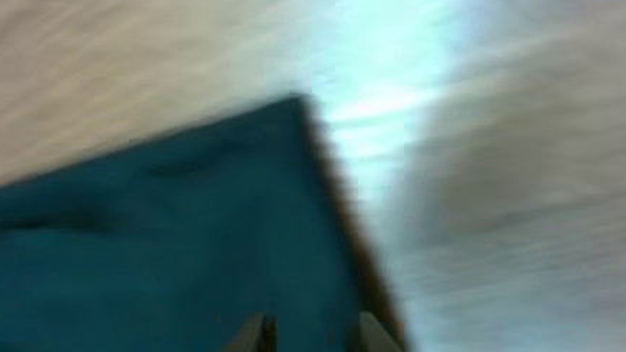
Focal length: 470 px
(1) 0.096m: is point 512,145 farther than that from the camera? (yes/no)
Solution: Yes.
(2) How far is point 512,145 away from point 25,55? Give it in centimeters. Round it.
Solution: approx 26cm
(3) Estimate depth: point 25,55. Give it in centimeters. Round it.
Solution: Looks like 26cm.
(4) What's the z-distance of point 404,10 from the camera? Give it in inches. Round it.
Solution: Around 8in.
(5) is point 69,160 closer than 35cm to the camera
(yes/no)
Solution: Yes.
